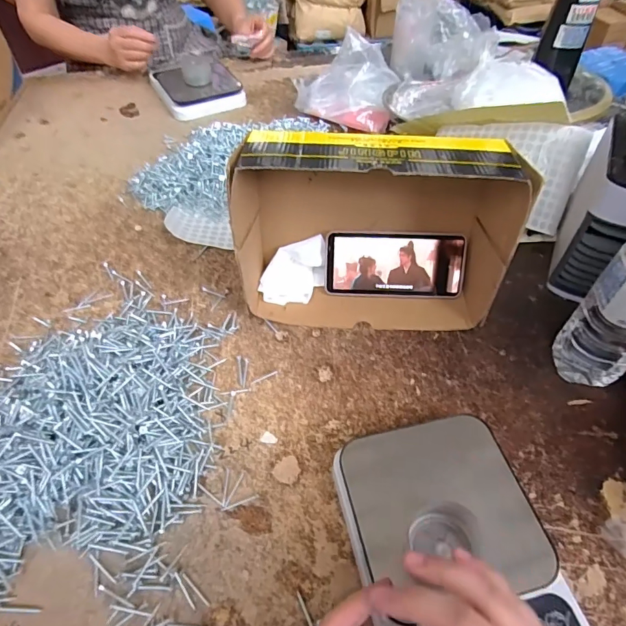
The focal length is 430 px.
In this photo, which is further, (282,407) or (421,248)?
(421,248)

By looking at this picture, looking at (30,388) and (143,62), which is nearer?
(30,388)

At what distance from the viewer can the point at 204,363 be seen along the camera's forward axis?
0.474 meters

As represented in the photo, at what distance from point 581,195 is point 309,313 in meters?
0.404

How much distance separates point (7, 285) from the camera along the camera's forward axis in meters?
0.551

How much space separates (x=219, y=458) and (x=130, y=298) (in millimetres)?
241

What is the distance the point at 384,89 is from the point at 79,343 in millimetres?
679

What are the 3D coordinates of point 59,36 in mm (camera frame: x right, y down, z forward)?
(-583, -635, 996)

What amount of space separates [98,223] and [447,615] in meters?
0.629

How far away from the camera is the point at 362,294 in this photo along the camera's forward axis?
1.764 feet

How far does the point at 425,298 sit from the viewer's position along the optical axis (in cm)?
53.2

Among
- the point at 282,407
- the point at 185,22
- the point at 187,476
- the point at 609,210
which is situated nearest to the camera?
the point at 187,476

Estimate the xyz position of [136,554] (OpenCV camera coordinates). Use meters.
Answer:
(-0.143, 0.197, 0.353)

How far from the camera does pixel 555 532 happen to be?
36.9cm

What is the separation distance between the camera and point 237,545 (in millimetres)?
361

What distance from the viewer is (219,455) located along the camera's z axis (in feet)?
1.341

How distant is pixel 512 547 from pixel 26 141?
36.93 inches

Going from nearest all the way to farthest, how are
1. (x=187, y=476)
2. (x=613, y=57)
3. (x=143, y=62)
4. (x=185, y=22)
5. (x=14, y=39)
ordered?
(x=187, y=476), (x=143, y=62), (x=185, y=22), (x=14, y=39), (x=613, y=57)

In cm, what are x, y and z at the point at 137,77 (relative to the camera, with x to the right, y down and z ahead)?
(-38.8, -52.2, 95.9)

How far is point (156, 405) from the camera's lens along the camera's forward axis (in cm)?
41.2

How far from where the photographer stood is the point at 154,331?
19.08 inches

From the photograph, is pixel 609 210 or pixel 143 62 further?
pixel 143 62

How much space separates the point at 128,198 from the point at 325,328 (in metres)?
0.394
